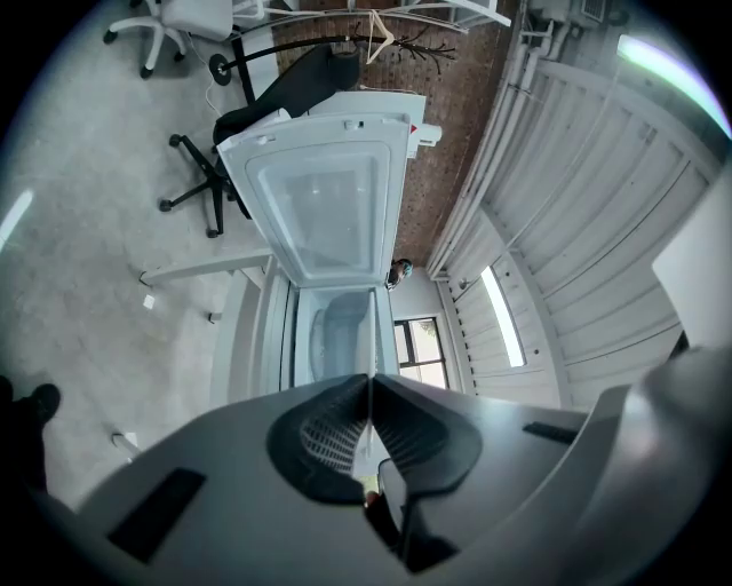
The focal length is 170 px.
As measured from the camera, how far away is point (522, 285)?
1.14 metres

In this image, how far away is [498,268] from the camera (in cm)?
155.2

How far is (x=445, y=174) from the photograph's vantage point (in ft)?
4.76

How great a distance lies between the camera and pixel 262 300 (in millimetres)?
254

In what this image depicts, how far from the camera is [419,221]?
6.471 feet

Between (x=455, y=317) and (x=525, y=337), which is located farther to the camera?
(x=455, y=317)

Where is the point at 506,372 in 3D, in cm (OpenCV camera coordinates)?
(145.7, 88.8, 143.3)

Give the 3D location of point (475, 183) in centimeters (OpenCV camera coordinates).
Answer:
(100.3, -98.9, 131.9)

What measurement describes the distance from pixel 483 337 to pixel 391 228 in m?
2.21

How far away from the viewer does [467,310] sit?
217.4 cm

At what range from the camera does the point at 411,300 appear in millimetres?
2605

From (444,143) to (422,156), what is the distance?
22.9 centimetres

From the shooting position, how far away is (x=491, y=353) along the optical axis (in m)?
1.69

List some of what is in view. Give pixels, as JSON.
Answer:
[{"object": "door", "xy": [332, 196]}]

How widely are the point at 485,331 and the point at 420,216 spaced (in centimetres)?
157.9

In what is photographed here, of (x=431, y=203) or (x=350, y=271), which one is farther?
(x=431, y=203)

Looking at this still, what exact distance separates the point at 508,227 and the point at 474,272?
2.457ft
